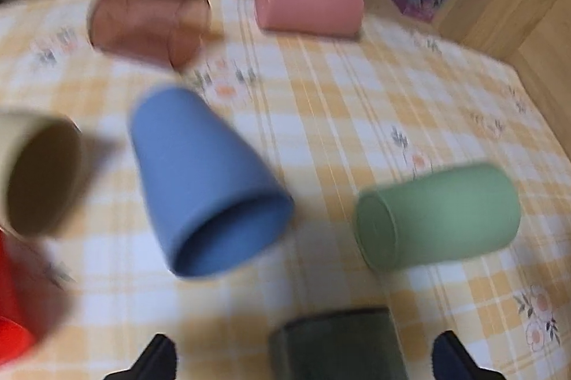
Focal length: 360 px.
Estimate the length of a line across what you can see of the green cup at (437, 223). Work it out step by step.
Real span ≈ 5.6 cm
Edge pixels: (428, 174), (445, 261)
Apparent span = √((445 − 428)² + (261 − 174)²) = 89 px
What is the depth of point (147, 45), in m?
0.236
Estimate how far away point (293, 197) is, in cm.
24.3
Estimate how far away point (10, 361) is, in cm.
13.8
